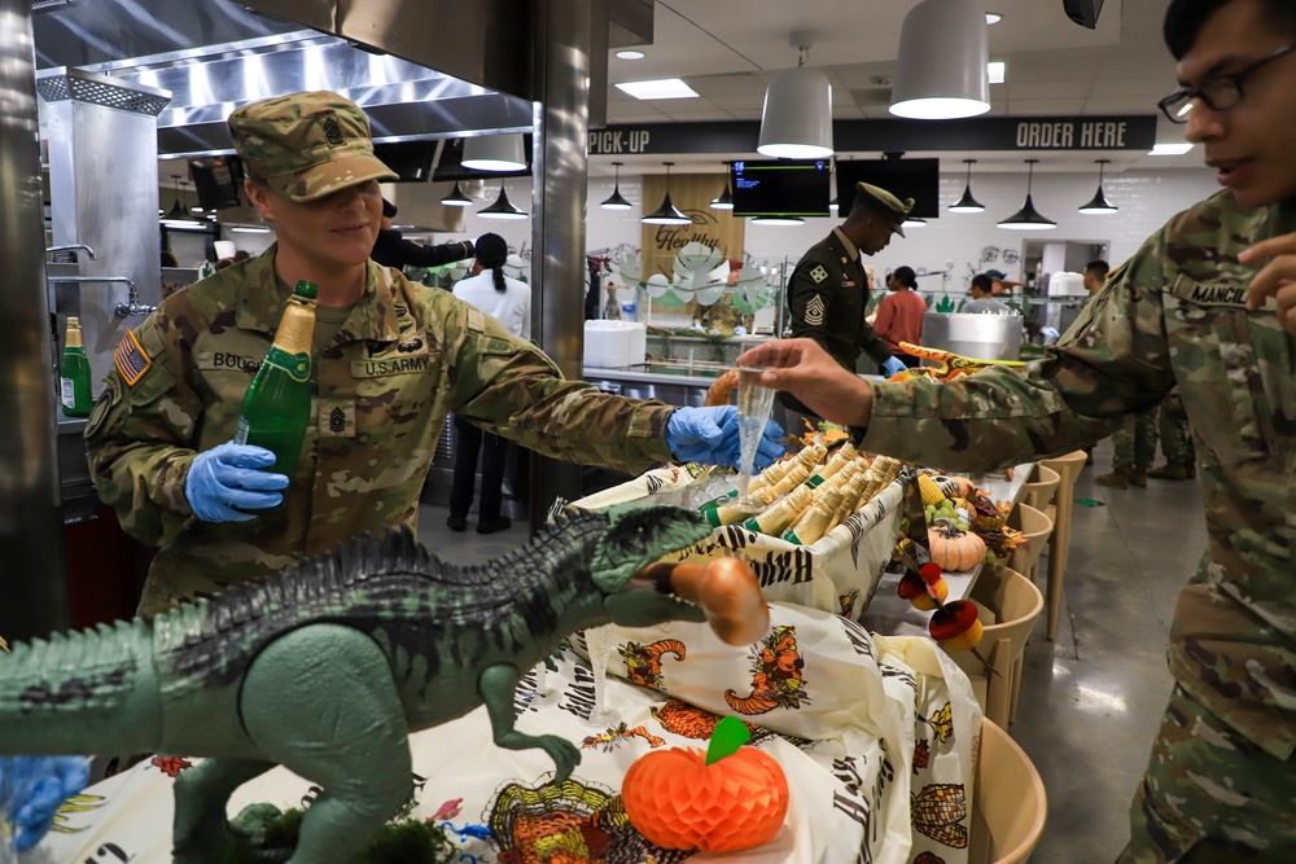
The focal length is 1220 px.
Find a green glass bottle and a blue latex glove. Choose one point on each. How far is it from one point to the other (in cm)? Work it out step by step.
Green glass bottle: pixel (284, 387), depth ~ 154.1 cm
Blue latex glove: pixel (717, 437), depth ~ 175.9 cm
Difference in the image plane ~ 56.1 cm
Depth difference = 175.9 - 154.1 = 21.8 cm
Total distance = sqrt(difference in the image plane**2 + depth difference**2) = sqrt(56.1**2 + 21.8**2) = 60.2 cm
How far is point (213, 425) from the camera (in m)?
1.78
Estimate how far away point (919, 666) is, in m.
1.88
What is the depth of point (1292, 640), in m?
1.38
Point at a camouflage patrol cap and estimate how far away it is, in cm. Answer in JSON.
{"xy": [306, 144], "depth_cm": 170.5}
